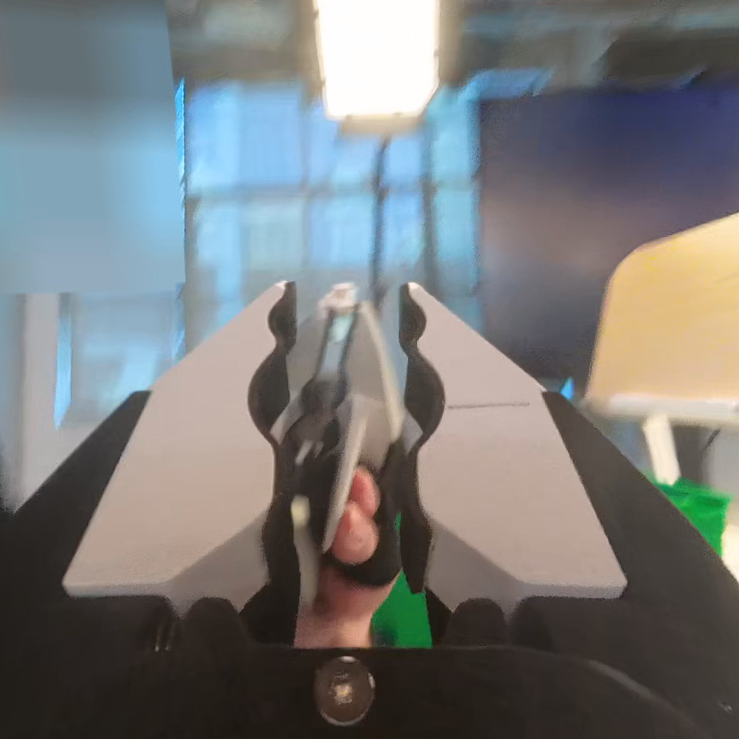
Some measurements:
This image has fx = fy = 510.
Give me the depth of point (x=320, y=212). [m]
3.113 m
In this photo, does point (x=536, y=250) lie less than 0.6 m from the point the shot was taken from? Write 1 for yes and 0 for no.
0
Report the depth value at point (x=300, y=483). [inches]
8.2 in
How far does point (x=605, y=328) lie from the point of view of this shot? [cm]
76.2 cm
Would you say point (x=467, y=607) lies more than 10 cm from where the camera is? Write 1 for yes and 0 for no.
0
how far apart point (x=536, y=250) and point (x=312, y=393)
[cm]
158.0 cm
